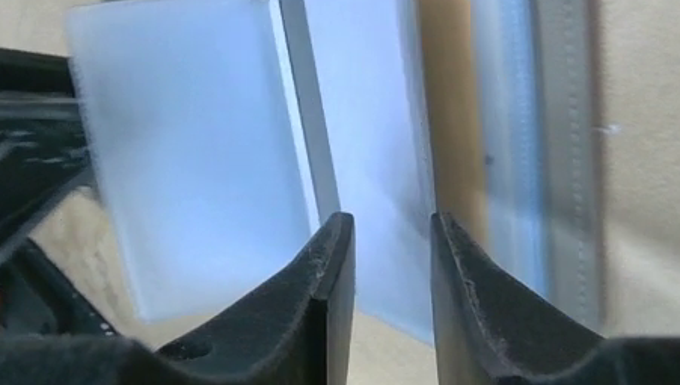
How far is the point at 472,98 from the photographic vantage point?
15.7 cm

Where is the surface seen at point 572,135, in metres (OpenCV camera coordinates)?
(0.055, -0.014, 0.150)

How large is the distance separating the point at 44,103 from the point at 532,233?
13.3 cm

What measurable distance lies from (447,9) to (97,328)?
0.915 ft

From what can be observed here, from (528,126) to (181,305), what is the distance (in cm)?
12.6

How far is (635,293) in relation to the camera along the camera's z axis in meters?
0.15

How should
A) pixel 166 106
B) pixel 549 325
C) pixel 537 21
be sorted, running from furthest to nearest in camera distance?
pixel 166 106
pixel 537 21
pixel 549 325

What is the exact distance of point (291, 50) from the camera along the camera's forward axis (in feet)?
0.63

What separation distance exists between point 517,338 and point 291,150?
0.14m

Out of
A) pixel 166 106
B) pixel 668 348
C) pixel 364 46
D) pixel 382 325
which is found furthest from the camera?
pixel 382 325

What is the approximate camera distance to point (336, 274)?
10.9cm

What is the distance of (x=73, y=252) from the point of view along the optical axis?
0.35 m

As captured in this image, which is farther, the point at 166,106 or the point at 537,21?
the point at 166,106

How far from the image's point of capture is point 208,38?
0.19 metres

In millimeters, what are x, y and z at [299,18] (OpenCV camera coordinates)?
(-11, -50, 187)

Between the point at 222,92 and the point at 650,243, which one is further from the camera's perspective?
the point at 222,92

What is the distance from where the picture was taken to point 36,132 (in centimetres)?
18.3

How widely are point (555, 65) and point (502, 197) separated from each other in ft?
0.11

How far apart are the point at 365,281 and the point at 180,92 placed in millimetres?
79

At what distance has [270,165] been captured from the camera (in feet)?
0.67

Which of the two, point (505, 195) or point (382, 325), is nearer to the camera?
point (505, 195)

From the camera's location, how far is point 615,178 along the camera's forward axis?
0.15 m

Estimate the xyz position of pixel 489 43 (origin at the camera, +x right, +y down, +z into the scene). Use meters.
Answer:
(0.035, -0.035, 0.150)
